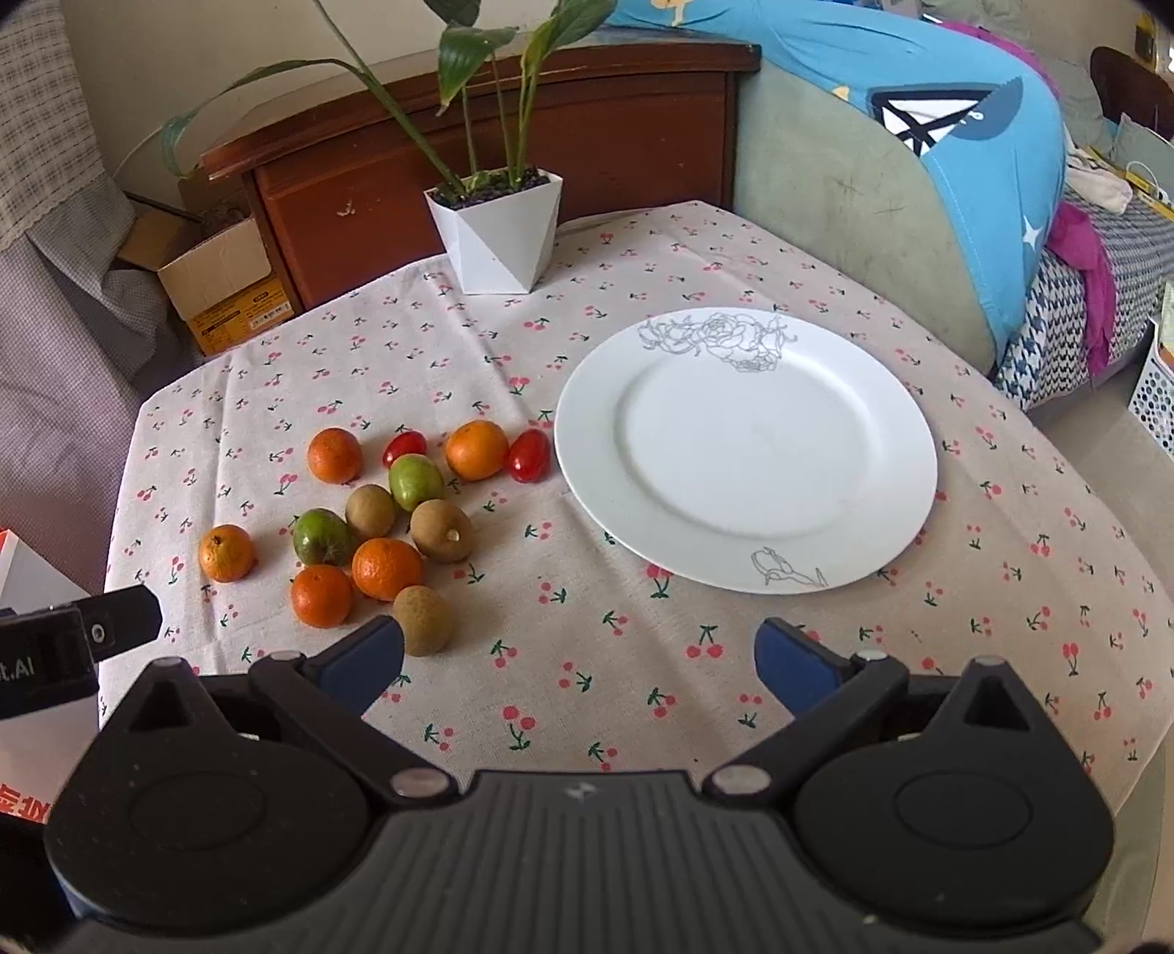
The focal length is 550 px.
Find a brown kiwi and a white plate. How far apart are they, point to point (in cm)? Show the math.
Brown kiwi: pixel (442, 531), depth ≈ 23.7 cm
White plate: pixel (743, 448), depth ≈ 27.7 cm
Difference in the image plane ≈ 15.2 cm
Depth difference = 27.7 − 23.7 = 4.0 cm
Distance = √(difference in the image plane² + depth difference²) = √(15.2² + 4.0²) = 15.7 cm
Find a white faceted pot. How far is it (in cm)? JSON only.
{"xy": [499, 243], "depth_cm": 36.6}
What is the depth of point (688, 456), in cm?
27.7
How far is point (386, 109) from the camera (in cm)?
31.7
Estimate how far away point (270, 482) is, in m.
0.295
